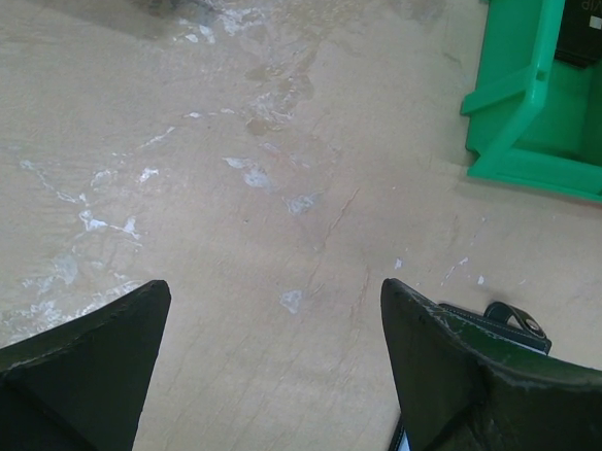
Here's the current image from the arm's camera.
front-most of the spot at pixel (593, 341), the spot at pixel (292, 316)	The spot at pixel (292, 316)
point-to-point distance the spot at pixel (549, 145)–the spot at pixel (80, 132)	13.9 inches
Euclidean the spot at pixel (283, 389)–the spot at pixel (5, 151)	9.8 inches
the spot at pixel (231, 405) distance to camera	11.4 inches
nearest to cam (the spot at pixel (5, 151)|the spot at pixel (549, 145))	The spot at pixel (5, 151)
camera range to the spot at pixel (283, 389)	11.6 inches
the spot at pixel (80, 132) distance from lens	10.4 inches
